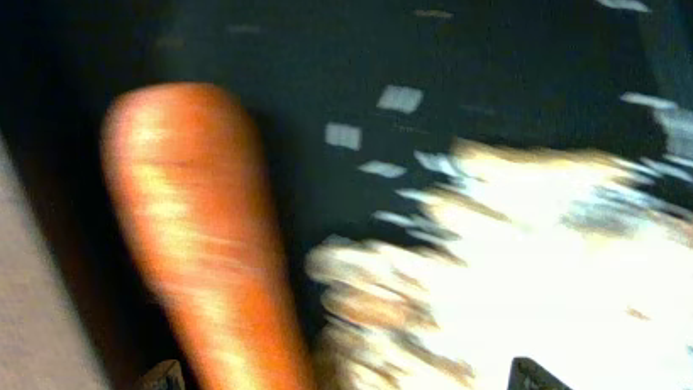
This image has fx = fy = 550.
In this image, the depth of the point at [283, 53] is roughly 6.1 in.
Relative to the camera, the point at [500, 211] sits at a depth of 6.2 in.
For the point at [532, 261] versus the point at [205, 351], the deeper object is the point at [532, 261].
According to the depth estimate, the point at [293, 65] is 6.1 in from the camera.
